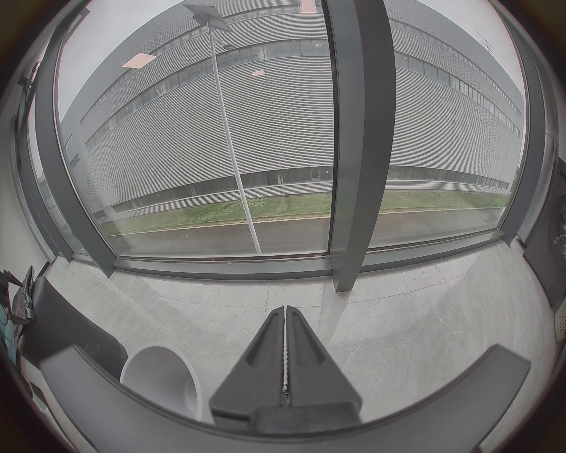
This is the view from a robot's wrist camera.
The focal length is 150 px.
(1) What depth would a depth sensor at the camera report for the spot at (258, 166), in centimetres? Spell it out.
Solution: forty-four centimetres
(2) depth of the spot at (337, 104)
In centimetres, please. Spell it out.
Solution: thirty-one centimetres
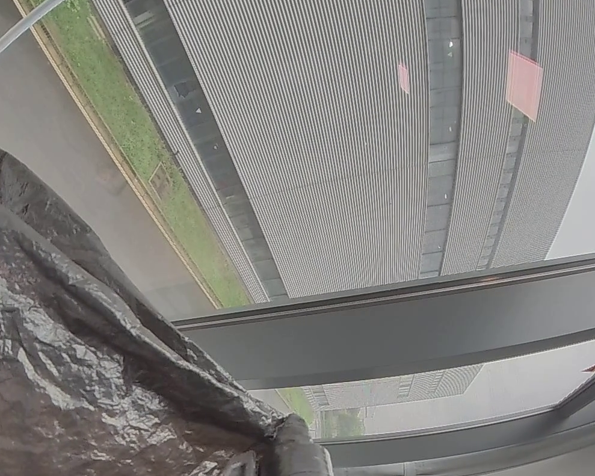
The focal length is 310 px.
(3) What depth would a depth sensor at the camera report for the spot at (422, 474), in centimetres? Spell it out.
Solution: one hundred seventy-five centimetres
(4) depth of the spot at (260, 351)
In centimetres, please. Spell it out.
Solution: sixty-one centimetres
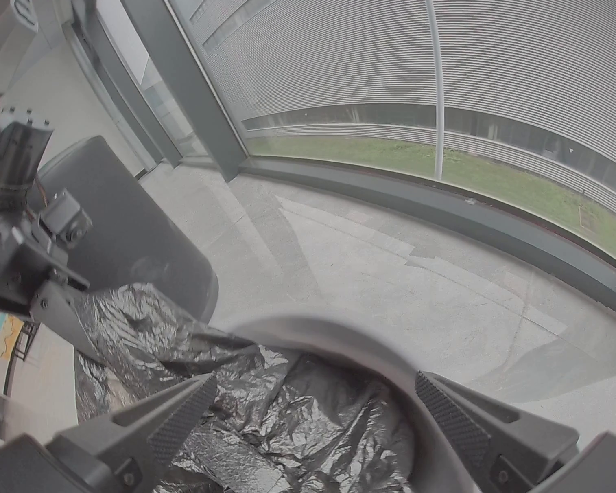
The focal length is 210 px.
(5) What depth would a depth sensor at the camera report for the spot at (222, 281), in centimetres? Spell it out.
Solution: fifty-three centimetres
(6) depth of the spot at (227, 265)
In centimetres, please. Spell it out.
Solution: fifty-seven centimetres
